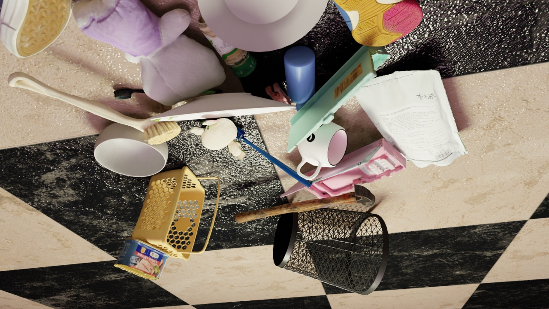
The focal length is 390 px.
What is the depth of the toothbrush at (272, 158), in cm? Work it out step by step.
Opposite edges: (237, 132), (308, 187)
Actual size parallel to the image plane ≈ 17.8 cm
Size in pixels = sqrt((308 - 237)^2 + (187 - 132)^2) = 90 px
Distance = focal length * actual size / size in pixels = 390 * 17.8 / 90 = 77.1 cm
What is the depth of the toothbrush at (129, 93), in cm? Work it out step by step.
Opposite edges: (113, 92), (222, 92)
Actual size parallel to the image plane ≈ 18.8 cm
Size in pixels = 222 - 113 = 109 px
Distance = focal length * actual size / size in pixels = 390 * 18.8 / 109 = 67.3 cm
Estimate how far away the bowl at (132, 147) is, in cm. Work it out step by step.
Opposite edges: (97, 138), (164, 167)
Actual size parallel to the image plane ≈ 14.2 cm
Size in pixels = sqrt((164 - 97)^2 + (167 - 138)^2) = 73 px
Distance = focal length * actual size / size in pixels = 390 * 14.2 / 73 = 75.9 cm
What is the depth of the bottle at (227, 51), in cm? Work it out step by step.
Opposite edges: (198, 20), (251, 73)
Actual size parallel to the image plane ≈ 11.1 cm
Size in pixels = sqrt((251 - 198)^2 + (73 - 20)^2) = 75 px
Distance = focal length * actual size / size in pixels = 390 * 11.1 / 75 = 57.7 cm
